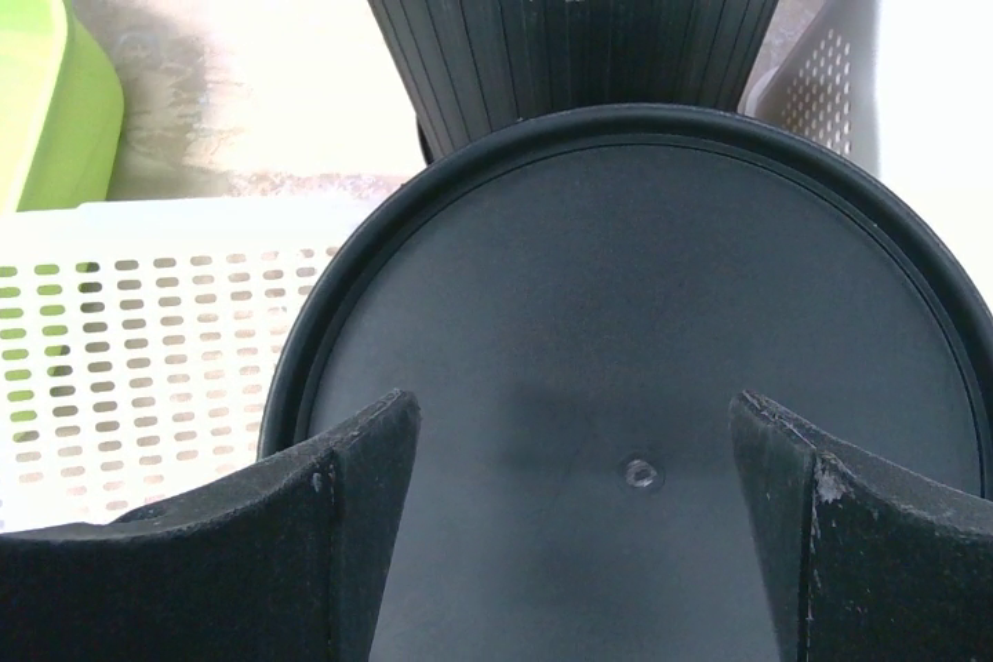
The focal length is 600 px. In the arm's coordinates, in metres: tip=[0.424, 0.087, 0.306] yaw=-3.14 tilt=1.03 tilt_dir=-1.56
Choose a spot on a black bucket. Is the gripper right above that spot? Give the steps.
Black bucket: at (643, 261)
Where the gripper would land: (576, 406)
Error right in the image ≈ 0.022 m
Error up in the image ≈ 0.047 m
Image right, in the arm's axes = (cos(yaw), sin(yaw)) = (cos(-3.14), sin(-3.14)) = (-1.000, -0.002)
Image up, in the arm's axes = (-sin(yaw), cos(yaw)) = (0.002, -1.000)
Move = error right × image right + error up × image up = 0.022 × (-1.000, -0.002) + 0.047 × (0.002, -1.000) = (-0.022, -0.047) m
Goal = tip + move = (0.424, 0.087) + (-0.022, -0.047) = (0.402, 0.040) m
Length of the move = √((-0.022)² + (-0.047)²) = 0.052 m
Lined up (within 0.02 m)? 0.052 ≥ 0.02, so no
